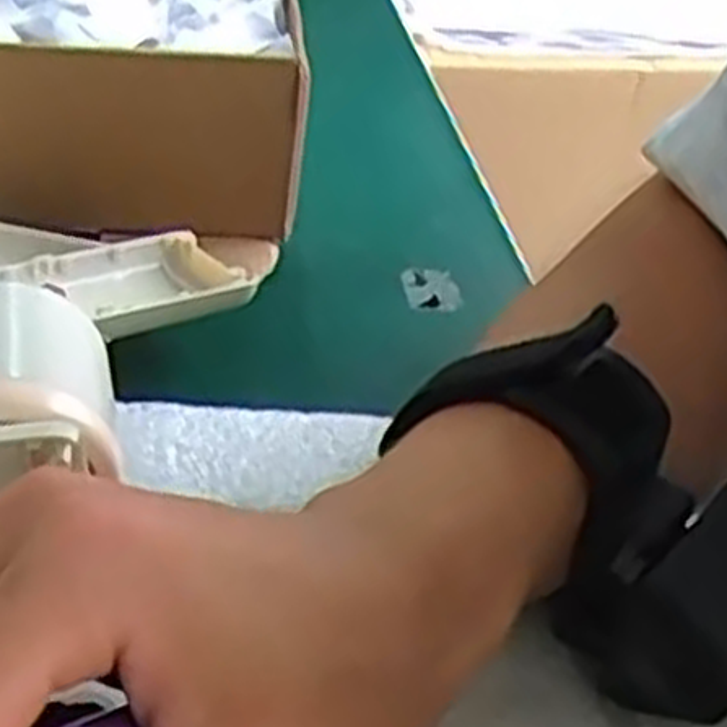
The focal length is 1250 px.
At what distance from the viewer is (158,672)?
0.190 m

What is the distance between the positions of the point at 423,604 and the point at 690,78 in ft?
2.694

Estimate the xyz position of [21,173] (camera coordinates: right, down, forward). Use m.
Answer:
(-0.118, -0.066, 0.424)

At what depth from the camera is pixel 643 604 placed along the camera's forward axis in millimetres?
279

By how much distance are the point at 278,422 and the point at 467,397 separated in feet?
0.285

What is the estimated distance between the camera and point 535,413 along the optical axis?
11.52 inches

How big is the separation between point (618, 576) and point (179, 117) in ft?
0.750

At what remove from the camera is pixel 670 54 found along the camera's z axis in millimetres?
992

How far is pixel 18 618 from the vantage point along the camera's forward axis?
0.590 ft

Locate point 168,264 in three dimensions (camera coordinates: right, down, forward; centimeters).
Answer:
(-6.5, -3.3, 41.6)

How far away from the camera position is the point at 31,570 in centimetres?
18.5

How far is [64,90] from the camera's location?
1.371ft

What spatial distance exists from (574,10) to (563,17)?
1.4cm

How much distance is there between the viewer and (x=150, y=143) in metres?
0.436

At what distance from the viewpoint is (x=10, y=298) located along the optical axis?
1.022 ft

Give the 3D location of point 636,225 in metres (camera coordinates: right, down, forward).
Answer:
(0.082, -0.042, 0.398)

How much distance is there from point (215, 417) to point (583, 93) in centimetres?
66.3

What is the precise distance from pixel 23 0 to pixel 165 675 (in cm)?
35.6
